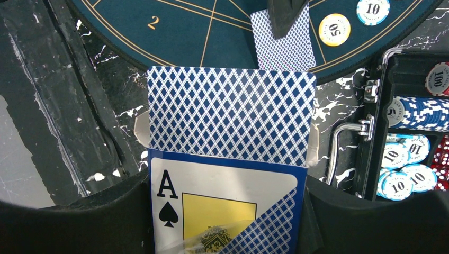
Find the distance between the yellow chip at (334, 30) and the camera. Report lengths in meters. Tell me briefly.
About 0.293 meters.
Width of the yellow chip at (334, 30) please. Report lengths in meters. Answer in a sentence.
I'd estimate 0.040 meters.
How far is the playing card at (284, 53) from where the picture was taken in meters? Tell me briefly.
0.302 meters, roughly.
